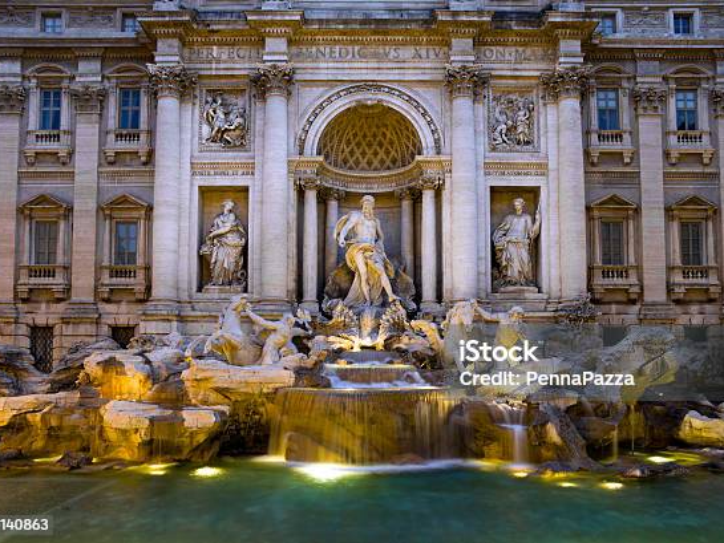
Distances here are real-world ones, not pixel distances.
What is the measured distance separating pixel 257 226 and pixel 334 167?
341 centimetres

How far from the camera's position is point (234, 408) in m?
14.5

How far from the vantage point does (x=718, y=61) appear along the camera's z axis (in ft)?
70.8

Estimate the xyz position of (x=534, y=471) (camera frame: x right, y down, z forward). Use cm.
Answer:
(339, 393, 1246)

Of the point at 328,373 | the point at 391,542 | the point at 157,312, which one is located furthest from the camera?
the point at 157,312

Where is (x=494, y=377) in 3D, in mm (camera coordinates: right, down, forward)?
(3286, 2628, 15738)

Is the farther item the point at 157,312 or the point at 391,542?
the point at 157,312

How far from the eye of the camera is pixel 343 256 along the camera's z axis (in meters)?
22.0

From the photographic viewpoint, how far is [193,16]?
67.0 ft

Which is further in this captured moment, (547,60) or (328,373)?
(547,60)

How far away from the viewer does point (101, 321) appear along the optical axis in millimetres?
21213

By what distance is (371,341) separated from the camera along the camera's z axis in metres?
18.0

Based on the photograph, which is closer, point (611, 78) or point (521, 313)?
point (521, 313)

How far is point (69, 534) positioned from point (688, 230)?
20324 millimetres

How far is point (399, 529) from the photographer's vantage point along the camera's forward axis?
949 centimetres

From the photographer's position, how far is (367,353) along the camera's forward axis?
56.3 feet

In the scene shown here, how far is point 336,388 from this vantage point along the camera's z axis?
14884mm

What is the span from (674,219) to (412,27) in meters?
10.9

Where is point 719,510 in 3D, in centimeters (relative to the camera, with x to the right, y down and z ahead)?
(586, 392, 1039)

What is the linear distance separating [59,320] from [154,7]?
34.9 ft

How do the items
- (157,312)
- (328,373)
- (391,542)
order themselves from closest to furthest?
(391,542) < (328,373) < (157,312)

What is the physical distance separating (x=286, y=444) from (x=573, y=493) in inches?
238

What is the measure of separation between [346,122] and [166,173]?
6.12 meters
